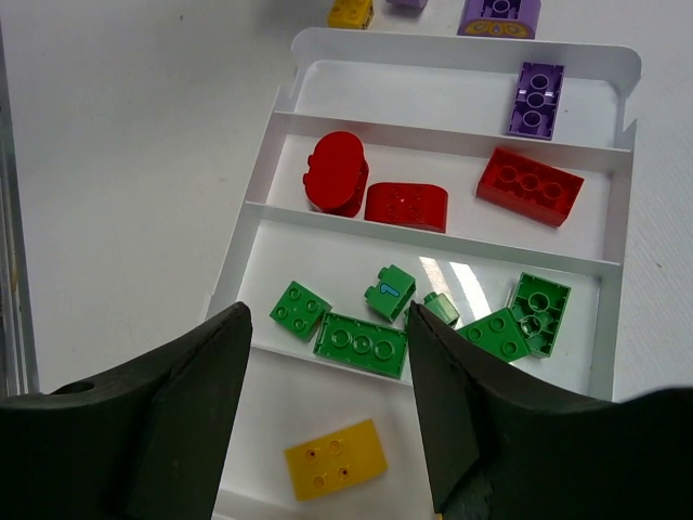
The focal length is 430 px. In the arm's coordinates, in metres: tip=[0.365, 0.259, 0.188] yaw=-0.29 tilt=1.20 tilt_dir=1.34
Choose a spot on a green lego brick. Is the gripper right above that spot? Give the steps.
Green lego brick: pixel (371, 347)
Going straight down, the gripper lands at: (373, 356)
Error right in the picture ≈ -0.001 m
Error up in the picture ≈ 0.006 m
Picture right, in the arm's axes = (cos(yaw), sin(yaw)) = (cos(-0.29), sin(-0.29)) = (0.958, -0.286)
Picture up, in the arm's axes = (-sin(yaw), cos(yaw)) = (0.286, 0.958)
Move = error right · picture right + error up · picture up = -0.001 · (0.958, -0.286) + 0.006 · (0.286, 0.958) = (0.001, 0.006) m
Target = tip + move = (0.365, 0.259) + (0.001, 0.006) = (0.366, 0.265) m
Distance to move = √(0.001² + 0.006²) = 0.006 m
Lined up (within 0.02 m)? 0.006 < 0.02, so yes
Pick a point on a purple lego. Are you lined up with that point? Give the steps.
Purple lego: pixel (499, 18)
Going straight down, the gripper lands at: (373, 356)
Error right in the picture ≈ 0.108 m
Error up in the picture ≈ 0.262 m
Picture right, in the arm's axes = (cos(yaw), sin(yaw)) = (cos(-0.29), sin(-0.29)) = (0.958, -0.286)
Picture up, in the arm's axes = (-sin(yaw), cos(yaw)) = (0.286, 0.958)
Move = error right · picture right + error up · picture up = 0.108 · (0.958, -0.286) + 0.262 · (0.286, 0.958) = (0.178, 0.220) m
Target = tip + move = (0.365, 0.259) + (0.178, 0.220) = (0.543, 0.479) m
Distance to move = √(0.178² + 0.220²) = 0.283 m
Lined up (within 0.02 m)? 0.283 ≥ 0.02, so no
